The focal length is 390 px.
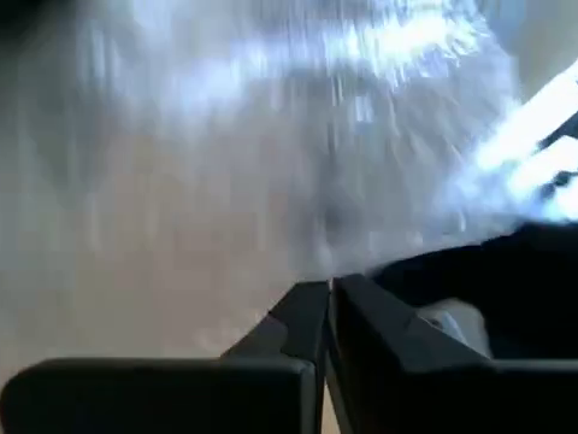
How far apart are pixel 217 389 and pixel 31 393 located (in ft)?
0.060

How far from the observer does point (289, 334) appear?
0.068m

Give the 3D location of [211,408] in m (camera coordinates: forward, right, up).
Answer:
(0.037, -0.007, -0.018)

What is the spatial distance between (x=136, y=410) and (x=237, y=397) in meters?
0.010

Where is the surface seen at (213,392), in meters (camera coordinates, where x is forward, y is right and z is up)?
(0.036, -0.007, -0.016)

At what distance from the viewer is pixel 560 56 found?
2030 mm

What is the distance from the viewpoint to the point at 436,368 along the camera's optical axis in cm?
5.5

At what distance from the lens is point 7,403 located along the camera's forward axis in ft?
0.124

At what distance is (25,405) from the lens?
3.8 cm

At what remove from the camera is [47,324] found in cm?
15.6

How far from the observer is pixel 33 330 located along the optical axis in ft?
0.500

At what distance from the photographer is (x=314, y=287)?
9.2cm

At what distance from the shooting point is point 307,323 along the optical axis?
0.238ft

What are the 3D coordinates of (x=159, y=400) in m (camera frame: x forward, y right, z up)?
(0.036, -0.012, -0.017)
